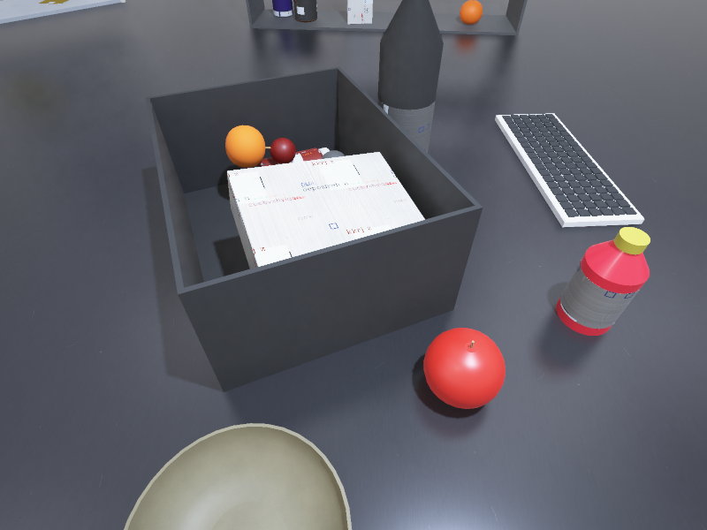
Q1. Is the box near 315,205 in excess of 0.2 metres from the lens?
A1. yes

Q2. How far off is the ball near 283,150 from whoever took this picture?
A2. about 0.629 metres

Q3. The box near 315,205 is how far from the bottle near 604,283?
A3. about 0.333 metres

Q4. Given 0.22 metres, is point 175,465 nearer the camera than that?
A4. no

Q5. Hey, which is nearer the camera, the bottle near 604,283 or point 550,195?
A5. the bottle near 604,283

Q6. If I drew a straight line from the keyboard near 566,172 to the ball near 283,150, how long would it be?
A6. about 0.497 metres

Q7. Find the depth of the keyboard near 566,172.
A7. about 0.738 metres

